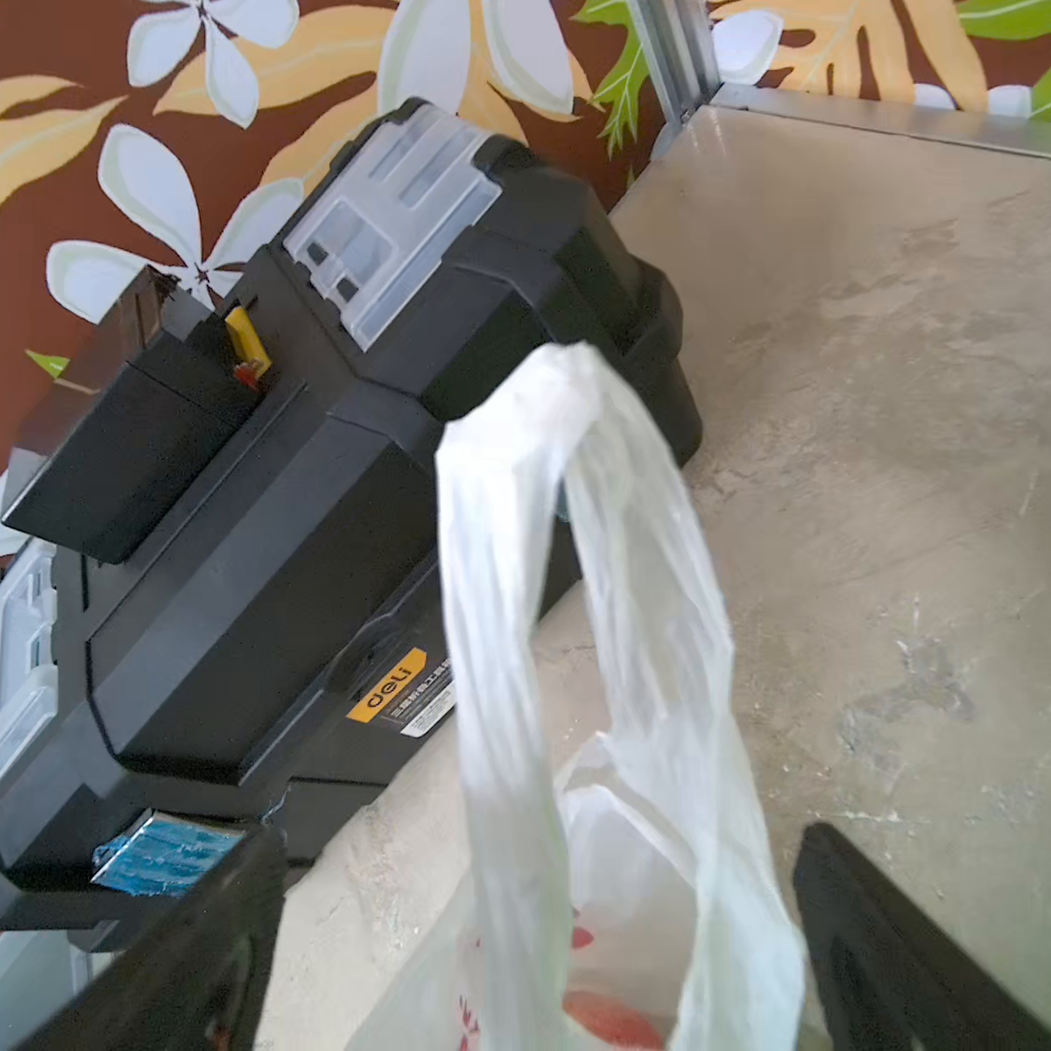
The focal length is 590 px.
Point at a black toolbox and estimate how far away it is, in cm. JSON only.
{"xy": [244, 669], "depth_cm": 24.7}
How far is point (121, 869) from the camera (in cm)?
26.3
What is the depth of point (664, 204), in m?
0.444
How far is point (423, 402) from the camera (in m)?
0.224
